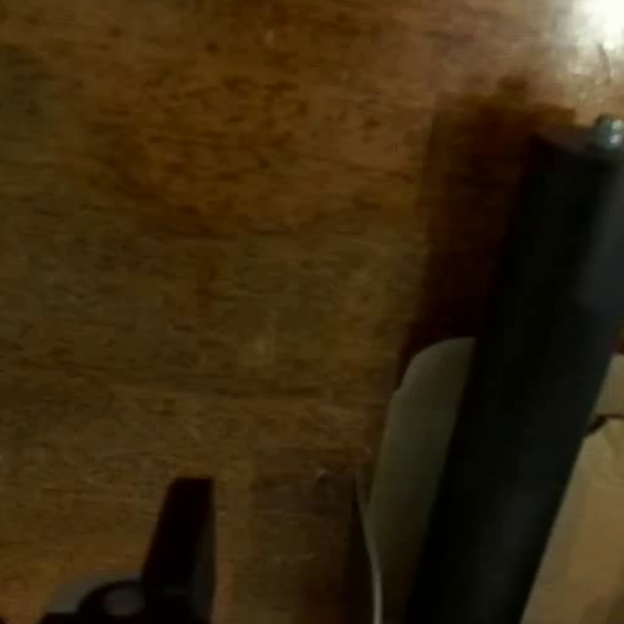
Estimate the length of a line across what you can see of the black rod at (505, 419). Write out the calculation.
True span ≈ 2.4 cm
Edge pixels: (459, 404), (581, 444)
Span in pixels = sqrt((581 - 459)^2 + (444 - 404)^2) = 128 px
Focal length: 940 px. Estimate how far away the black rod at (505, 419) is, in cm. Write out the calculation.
Distance = focal length * true span / span in pixels = 940 * 2.4 / 128 = 17.6 cm
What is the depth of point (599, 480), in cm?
22.1
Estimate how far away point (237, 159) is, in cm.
18.1
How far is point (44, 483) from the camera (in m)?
0.215
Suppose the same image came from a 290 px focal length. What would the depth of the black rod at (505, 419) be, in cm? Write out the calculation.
Distance = focal length * true span / span in pixels = 290 * 2.4 / 128 = 5.4 cm
